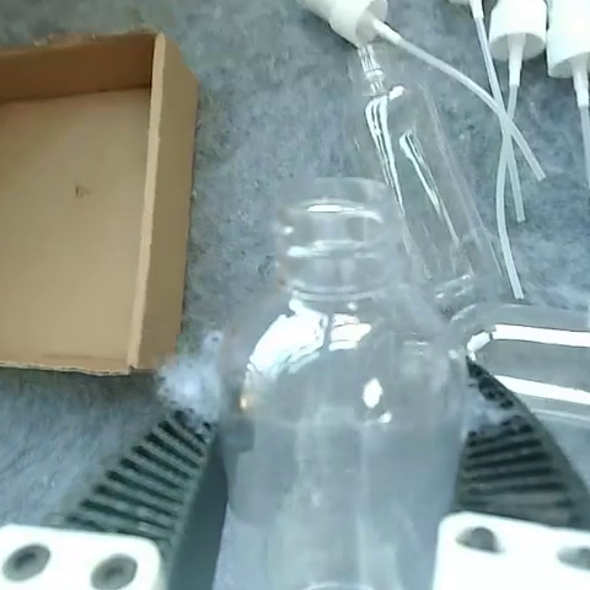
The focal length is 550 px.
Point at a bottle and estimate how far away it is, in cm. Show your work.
Location: (402, 150)
Edge pixels: (360, 48), (466, 307)
Apparent size = √((466 − 360)² + (307 − 48)²) = 280 px
True size ≈ 13.2 cm
Distance from the camera = focal length × true size / apparent size = 550 × 13.2 / 280 = 25.9 cm
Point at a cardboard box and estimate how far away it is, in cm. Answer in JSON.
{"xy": [38, 221], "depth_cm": 30.7}
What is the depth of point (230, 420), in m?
0.113
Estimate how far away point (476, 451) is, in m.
0.098
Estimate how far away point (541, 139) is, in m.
0.235
